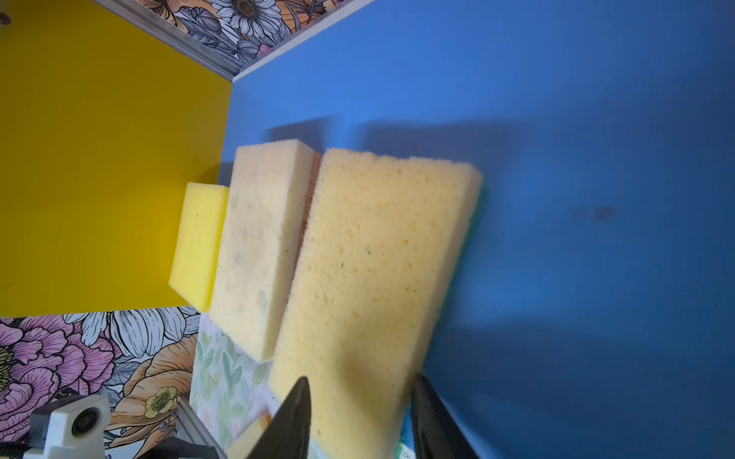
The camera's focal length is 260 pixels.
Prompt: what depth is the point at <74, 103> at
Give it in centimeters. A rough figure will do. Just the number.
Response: 17

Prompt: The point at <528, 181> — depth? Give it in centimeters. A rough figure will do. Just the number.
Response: 9

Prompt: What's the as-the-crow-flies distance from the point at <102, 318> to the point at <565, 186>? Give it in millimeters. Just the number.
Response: 711

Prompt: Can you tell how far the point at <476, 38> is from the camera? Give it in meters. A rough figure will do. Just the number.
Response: 0.10

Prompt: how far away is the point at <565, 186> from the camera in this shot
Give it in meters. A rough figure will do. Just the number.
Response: 0.08

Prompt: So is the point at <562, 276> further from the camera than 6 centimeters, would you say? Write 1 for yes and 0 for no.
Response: 1

